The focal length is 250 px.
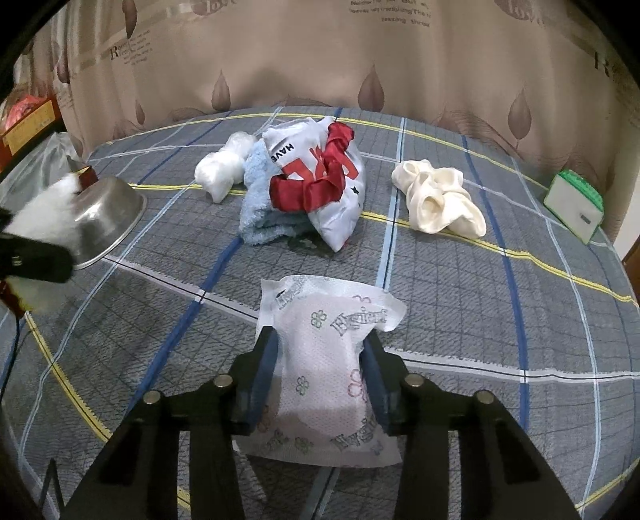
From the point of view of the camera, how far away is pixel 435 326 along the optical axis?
129mm

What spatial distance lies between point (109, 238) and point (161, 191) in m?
0.086

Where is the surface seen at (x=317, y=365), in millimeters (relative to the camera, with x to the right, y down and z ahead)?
(0, 38, 95)

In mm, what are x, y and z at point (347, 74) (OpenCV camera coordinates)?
(46, -322, 306)

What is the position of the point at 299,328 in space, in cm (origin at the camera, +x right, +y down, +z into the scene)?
(-0.9, 2.5, 10.7)

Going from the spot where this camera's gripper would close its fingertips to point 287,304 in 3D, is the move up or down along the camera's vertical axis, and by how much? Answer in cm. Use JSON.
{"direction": "up", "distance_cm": 2.0}

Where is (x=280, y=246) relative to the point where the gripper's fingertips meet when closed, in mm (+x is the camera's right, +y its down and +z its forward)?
(-28, -54, 40)

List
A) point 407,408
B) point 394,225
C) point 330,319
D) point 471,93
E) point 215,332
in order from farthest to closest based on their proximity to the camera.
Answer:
point 471,93 > point 394,225 > point 215,332 > point 330,319 > point 407,408

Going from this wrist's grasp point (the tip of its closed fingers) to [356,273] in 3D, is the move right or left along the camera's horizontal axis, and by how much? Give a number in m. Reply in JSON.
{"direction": "right", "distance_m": 0.023}

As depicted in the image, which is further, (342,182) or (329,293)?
(342,182)

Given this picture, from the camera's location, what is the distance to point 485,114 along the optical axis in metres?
0.278

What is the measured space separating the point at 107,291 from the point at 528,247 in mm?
374

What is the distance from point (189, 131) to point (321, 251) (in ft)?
1.315

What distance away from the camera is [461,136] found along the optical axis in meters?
0.315

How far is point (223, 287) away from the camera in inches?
5.77

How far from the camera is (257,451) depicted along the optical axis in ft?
0.268

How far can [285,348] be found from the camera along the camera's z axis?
0.350ft

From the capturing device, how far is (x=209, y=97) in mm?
374

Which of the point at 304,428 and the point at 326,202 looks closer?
the point at 304,428

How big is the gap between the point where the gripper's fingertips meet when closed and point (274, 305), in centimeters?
3.1

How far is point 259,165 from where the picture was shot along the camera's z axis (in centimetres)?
19.0

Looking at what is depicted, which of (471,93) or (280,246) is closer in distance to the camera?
(280,246)

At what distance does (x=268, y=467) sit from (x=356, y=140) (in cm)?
34.3

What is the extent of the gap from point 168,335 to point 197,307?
25 mm

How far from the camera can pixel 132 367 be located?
0.349ft

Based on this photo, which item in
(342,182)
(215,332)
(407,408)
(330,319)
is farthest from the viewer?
(342,182)

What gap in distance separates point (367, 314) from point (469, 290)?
0.288 feet
